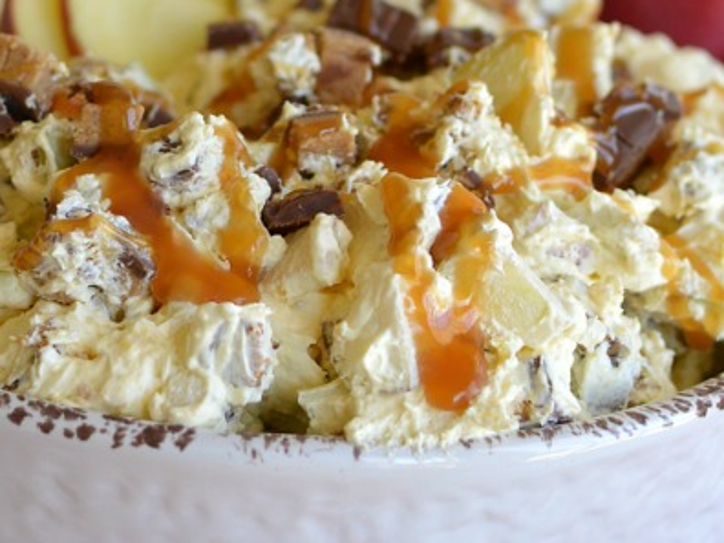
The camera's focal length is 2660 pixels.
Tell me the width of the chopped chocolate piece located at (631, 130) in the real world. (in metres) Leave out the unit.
0.014
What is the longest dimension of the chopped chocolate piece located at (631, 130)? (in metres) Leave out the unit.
0.024
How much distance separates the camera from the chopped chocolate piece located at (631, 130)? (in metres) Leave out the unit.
0.548
